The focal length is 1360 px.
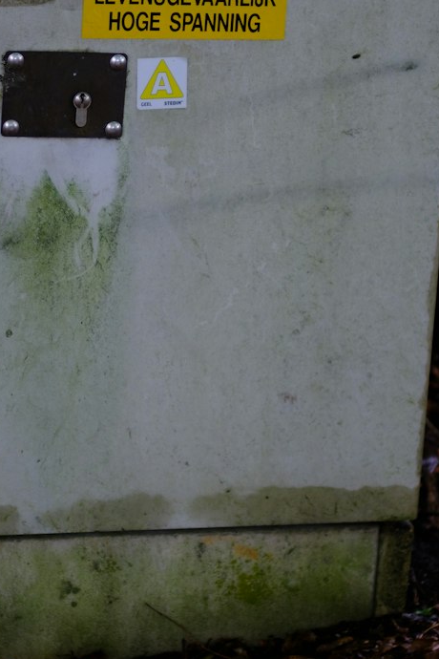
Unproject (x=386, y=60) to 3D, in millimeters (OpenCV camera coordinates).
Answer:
(349, -560, 2814)

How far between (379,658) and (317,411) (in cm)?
59

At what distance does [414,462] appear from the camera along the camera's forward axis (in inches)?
123

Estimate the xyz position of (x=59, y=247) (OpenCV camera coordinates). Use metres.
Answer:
(-0.33, -0.17, 2.77)

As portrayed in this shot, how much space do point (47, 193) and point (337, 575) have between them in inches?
45.0

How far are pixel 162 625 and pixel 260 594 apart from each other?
23 cm

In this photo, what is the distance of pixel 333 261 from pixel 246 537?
660 mm

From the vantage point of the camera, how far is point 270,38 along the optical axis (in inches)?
108

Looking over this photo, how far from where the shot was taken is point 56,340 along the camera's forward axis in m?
2.82

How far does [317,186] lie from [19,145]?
2.08ft

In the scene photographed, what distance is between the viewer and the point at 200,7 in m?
2.67

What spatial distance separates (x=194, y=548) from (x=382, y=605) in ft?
1.65

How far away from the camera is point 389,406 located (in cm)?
306

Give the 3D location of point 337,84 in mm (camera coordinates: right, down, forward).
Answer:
(245, -508, 2806)

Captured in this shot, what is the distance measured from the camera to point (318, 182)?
286cm

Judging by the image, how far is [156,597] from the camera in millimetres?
3095

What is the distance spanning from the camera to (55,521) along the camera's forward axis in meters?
2.95

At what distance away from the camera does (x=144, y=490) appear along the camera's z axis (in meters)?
2.97
